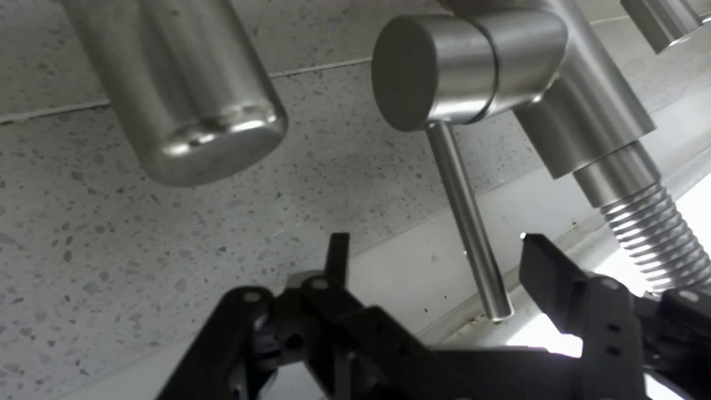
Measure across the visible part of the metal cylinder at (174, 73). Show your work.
Actual size: about 4.0 cm
Edges: (111, 104), (247, 38)
Size in pixels = sqrt((247 - 111)^2 + (104 - 38)^2) = 151 px
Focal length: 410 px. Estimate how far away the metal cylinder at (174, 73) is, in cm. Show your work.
Depth = focal length * actual size / size in pixels = 410 * 4.0 / 151 = 10.9 cm
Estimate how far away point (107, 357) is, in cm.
14.1
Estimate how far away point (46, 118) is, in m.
0.157
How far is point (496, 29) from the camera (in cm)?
16.2
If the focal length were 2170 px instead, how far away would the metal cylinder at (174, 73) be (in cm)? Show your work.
Depth = focal length * actual size / size in pixels = 2170 * 4.0 / 151 = 57.5 cm
